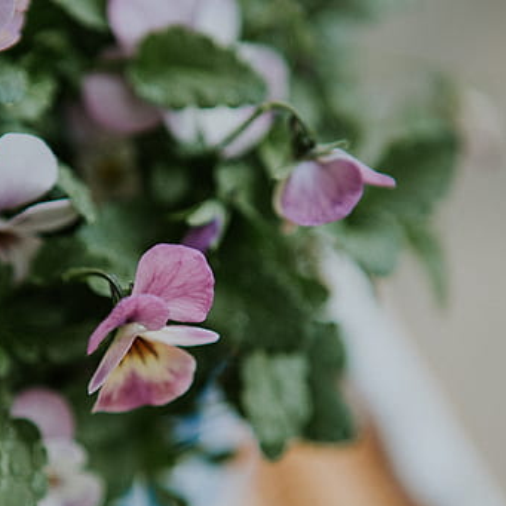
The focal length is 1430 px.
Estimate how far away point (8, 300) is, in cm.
26.9
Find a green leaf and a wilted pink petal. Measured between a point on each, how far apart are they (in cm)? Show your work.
Green leaf: at (8, 484), depth: about 25.4 cm
Wilted pink petal: at (325, 189), depth: about 25.5 cm
Gap across the image: about 7.7 cm
Depth gap = 25.5 - 25.4 = 0.1 cm
Distance = sqrt(gap across the image^2 + depth gap^2) = sqrt(7.7^2 + 0.1^2) = 7.7 cm
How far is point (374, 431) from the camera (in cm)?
47.0
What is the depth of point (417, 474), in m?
0.449
